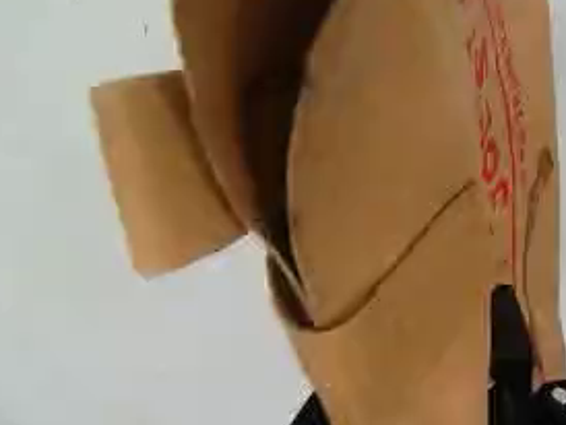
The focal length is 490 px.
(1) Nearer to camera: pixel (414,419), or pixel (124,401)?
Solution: Pixel (414,419).
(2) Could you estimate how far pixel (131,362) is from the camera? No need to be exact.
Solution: 735mm.
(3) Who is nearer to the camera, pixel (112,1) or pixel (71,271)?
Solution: Pixel (112,1).
